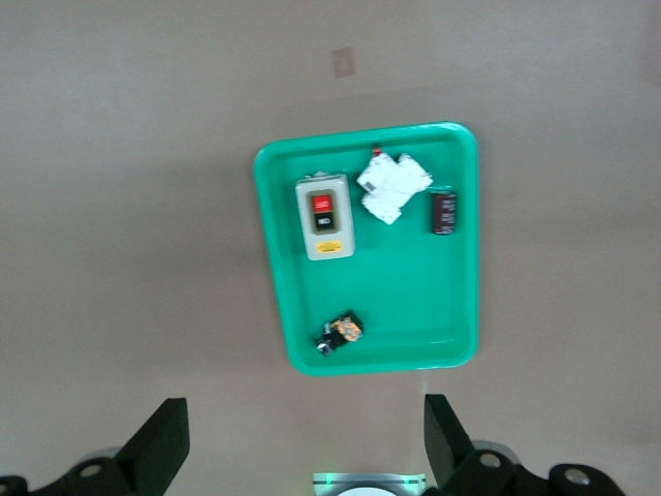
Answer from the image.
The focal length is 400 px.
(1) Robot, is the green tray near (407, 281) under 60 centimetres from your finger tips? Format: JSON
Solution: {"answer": true}
